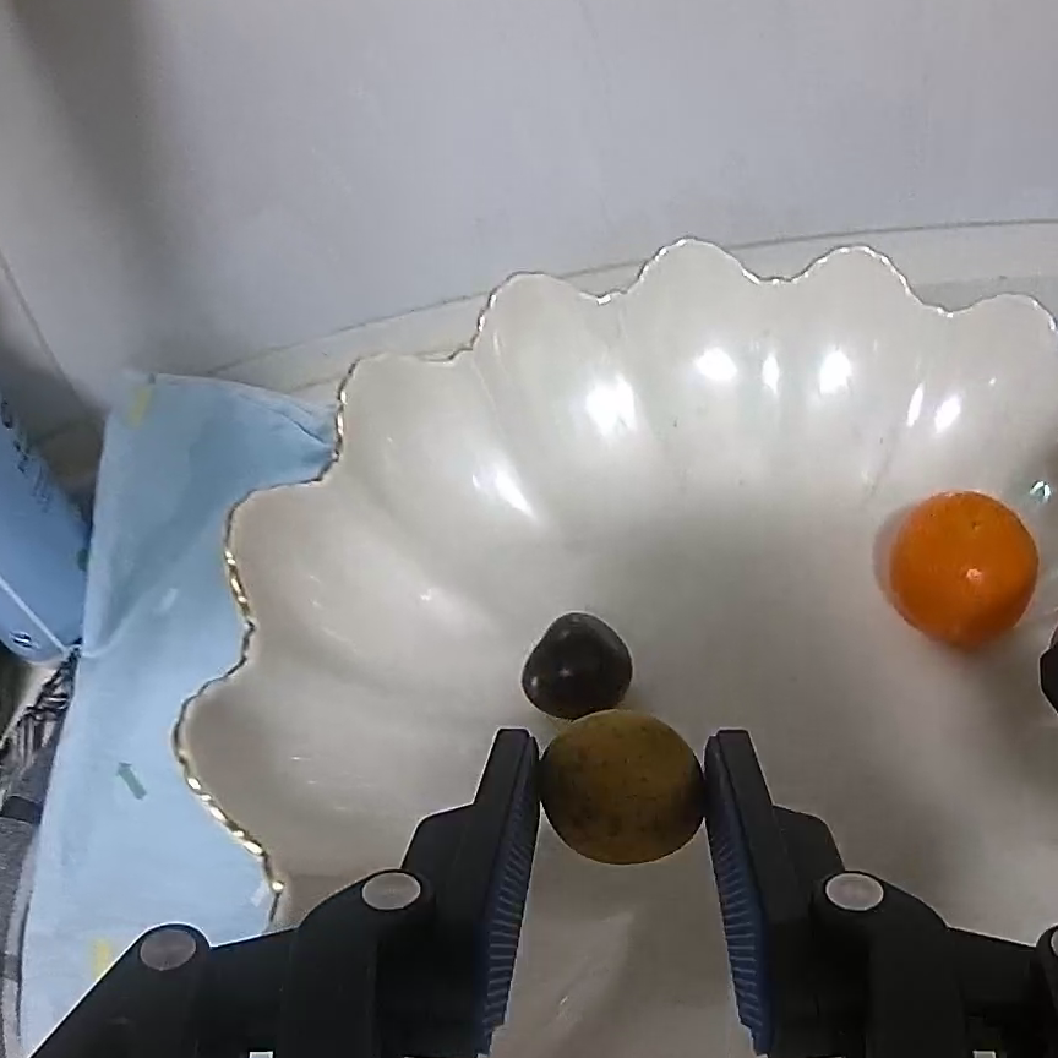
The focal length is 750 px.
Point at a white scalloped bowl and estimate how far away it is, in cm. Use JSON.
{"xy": [410, 511], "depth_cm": 22.0}
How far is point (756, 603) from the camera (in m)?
0.23
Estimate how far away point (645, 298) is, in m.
0.25
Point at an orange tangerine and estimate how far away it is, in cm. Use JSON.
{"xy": [964, 567], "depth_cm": 19.1}
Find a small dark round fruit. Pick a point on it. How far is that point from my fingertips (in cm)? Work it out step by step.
Where the fingertips would meet: at (619, 756), depth ≈ 13.1 cm
Small dark round fruit: at (576, 664), depth ≈ 19.2 cm
Forward = object depth − fingertip depth = 19.2 − 13.1 = 6.1 cm
Right of the fingertips ≈ -1.1 cm
Down from the fingertips ≈ -0.8 cm
Total distance = √(forward² + right² + down²) = √(6.1² + (-1.1)² + (-0.8)²) = 6.2 cm
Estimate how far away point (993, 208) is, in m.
0.28
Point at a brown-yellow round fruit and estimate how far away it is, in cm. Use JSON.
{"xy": [622, 790], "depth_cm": 10.9}
